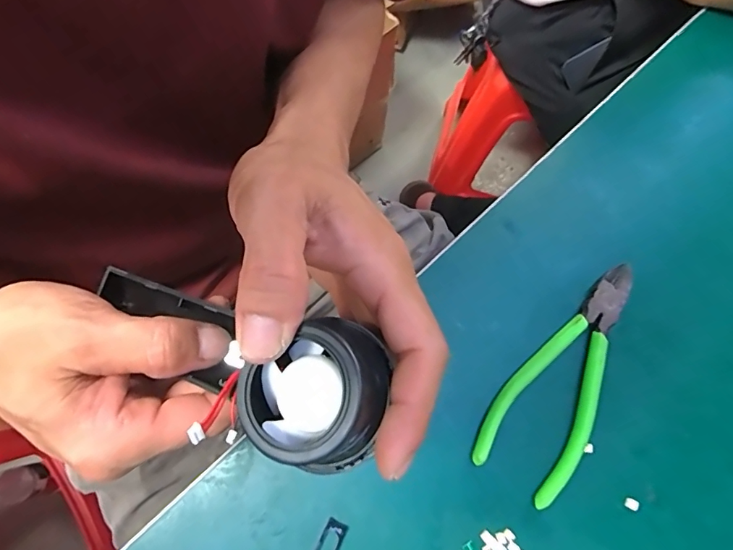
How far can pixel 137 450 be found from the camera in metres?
0.174

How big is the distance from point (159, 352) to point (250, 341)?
51mm

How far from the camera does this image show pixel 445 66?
1160 mm

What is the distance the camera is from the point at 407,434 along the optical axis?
0.508 ft

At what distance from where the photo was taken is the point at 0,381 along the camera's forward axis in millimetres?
164

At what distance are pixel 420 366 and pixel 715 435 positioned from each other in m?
0.229

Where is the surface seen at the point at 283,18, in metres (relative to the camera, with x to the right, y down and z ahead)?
(-0.045, -0.137, 0.243)

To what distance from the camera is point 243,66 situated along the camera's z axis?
247mm

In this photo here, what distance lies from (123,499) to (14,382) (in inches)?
12.29

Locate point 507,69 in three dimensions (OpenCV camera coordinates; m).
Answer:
(0.199, -0.291, 0.646)

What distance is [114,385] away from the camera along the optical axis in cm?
18.1

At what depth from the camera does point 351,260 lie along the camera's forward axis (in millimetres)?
175

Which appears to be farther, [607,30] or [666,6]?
[607,30]

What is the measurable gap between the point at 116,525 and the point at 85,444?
33.5cm

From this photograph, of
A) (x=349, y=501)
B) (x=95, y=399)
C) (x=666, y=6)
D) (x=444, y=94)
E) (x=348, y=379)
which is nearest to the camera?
(x=348, y=379)

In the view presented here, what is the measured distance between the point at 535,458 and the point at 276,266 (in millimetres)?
201

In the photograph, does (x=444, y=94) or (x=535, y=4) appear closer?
(x=535, y=4)

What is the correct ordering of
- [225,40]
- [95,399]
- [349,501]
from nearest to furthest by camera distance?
[95,399] < [225,40] < [349,501]

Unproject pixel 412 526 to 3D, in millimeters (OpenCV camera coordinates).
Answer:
(26, 142, 250)

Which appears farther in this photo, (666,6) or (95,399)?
(666,6)

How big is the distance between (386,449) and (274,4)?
221 millimetres

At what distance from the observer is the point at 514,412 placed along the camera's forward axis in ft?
0.882

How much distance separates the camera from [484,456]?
256 millimetres
